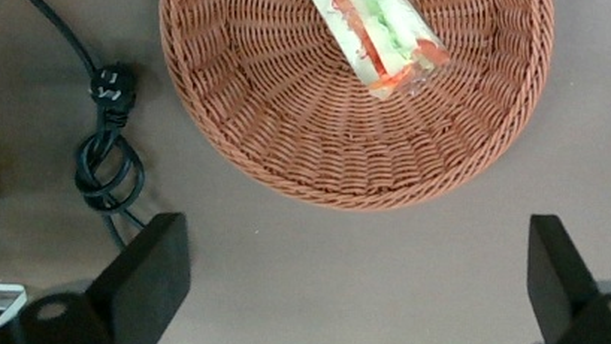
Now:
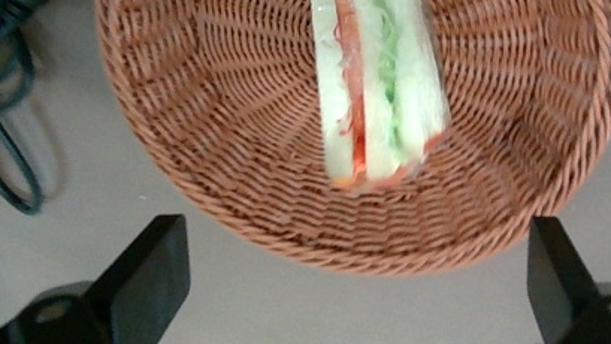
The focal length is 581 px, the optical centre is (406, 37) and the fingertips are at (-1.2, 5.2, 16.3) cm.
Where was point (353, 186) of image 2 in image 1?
[382, 85]
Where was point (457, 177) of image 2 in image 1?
[475, 95]
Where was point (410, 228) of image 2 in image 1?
[456, 145]
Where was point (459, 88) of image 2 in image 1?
[442, 26]
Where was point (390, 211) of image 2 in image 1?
[438, 143]
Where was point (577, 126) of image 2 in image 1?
[527, 6]
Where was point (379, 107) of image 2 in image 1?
[379, 31]
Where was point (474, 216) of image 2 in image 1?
[495, 111]
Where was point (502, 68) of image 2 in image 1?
out of view
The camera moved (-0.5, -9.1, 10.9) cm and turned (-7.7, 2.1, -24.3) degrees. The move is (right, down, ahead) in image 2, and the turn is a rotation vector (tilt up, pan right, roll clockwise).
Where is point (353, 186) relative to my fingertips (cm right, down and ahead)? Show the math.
Same point in image 1: (382, 85)
Lens distortion: small
With the camera's turn undone = (382, 85) rotated by (7.7, -2.1, 24.3) degrees = (360, -10)
Disparity in y = -10 − 186 = -196 px
Pixels from centre = -10 − 37 = -47 px
Depth = (focal length × move down − pixels from centre × move ahead) ÷ disparity = (581 × (-9.1) − (-47) × 10.9) ÷ (-196) = (-5287.1 − (-512.3)) ÷ (-196) = -4774.8 ÷ (-196) = 24.4 cm
Right of the camera = (x − centre x) × depth ÷ focal length = (353 − 406) × 24.4 ÷ 581 = -2.2 cm
Down from the camera = (y − centre y) × depth ÷ focal length = (186 − 37) × 24.4 ÷ 581 = 6.3 cm
Offset = (right, down, depth) − fingertips = (-2.2, 6.3, 24.4) − (-1.2, 5.2, 16.3) = (-1.0, 1.1, 8.1) cm
Between the fingers? no
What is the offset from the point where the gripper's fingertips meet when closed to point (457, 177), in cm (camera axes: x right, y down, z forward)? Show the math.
Same point in image 1: (475, 95)
Lens distortion: small
With the camera's turn undone = (475, 95) rotated by (7.7, -2.1, 24.3) degrees = (440, 38)
Disparity in y = 38 − 177 = -139 px
Pixels from centre = 38 − 37 = 1 px
Depth = (focal length × move down − pixels from centre × move ahead) ÷ disparity = (581 × (-9.1) − 1 × 10.9) ÷ (-139) = (-5287.1 − 10.9) ÷ (-139) = -5298 ÷ (-139) = 38.1 cm
Right of the camera = (x − centre x) × depth ÷ focal length = (457 − 406) × 38.1 ÷ 581 = 3.3 cm
Down from the camera = (y − centre y) × depth ÷ focal length = (177 − 37) × 38.1 ÷ 581 = 9.2 cm
Offset = (right, down, depth) − fingertips = (3.3, 9.2, 38.1) − (-1.2, 5.2, 16.3) = (4.5, 4.0, 21.8) cm
Between the fingers? no
